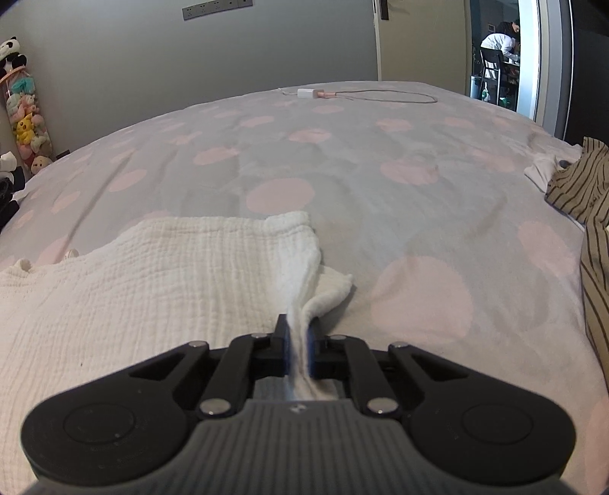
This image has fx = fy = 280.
The offset in depth of pixel (193, 117) relative to pixel (355, 175) is 0.401 m.
The depth at the bed at (381, 198) is 0.268 m.
The white muslin cloth at (160, 289) is at a depth of 0.183 m.
